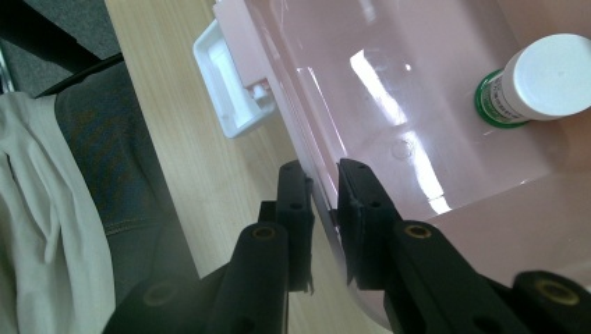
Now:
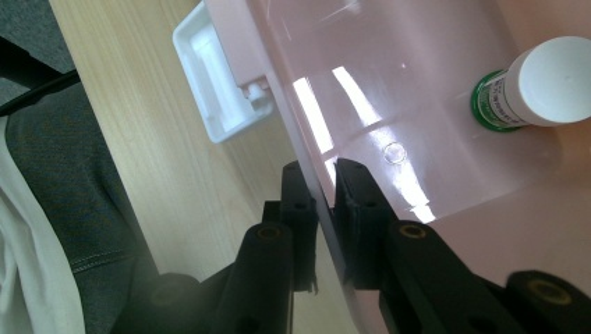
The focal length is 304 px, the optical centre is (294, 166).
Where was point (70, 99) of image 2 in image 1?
[110, 77]
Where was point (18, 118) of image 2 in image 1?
[66, 95]
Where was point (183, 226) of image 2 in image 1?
[206, 187]
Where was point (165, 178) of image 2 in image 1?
[192, 143]
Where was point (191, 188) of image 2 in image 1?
[215, 153]
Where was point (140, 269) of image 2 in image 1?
[165, 237]
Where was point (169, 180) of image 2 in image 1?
[196, 145]
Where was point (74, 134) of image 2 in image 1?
[113, 108]
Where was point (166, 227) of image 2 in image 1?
[191, 188]
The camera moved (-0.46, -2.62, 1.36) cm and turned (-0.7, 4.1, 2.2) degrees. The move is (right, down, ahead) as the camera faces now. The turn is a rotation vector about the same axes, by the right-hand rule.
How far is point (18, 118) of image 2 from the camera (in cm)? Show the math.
Match in image 1: (66, 95)
Lens distortion: small
Corrected for the turn = (66, 95) rotated by (0.7, -4.1, -2.2) degrees = (26, 96)
Parallax in y = 96 - 118 = -22 px
Pixels from centre = 96 - 166 = -70 px
Depth = (focal length · move down - pixels from centre · move ahead) / parallax = (304 · (-2.62) - (-70) · 1.36) / (-22) = (-796.48 - (-95.2)) / (-22) = -701.28 / (-22) = 31.9 cm
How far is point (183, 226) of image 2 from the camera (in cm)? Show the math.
Match in image 1: (206, 187)
Lens distortion: small
Corrected for the turn = (206, 187) rotated by (0.7, -4.1, -2.2) degrees = (183, 188)
Parallax in y = 188 - 226 = -38 px
Pixels from centre = 188 - 166 = 22 px
Depth = (focal length · move down - pixels from centre · move ahead) / parallax = (304 · (-2.62) - 22 · 1.36) / (-38) = (-796.48 - 29.92) / (-38) = -826.4 / (-38) = 21.7 cm
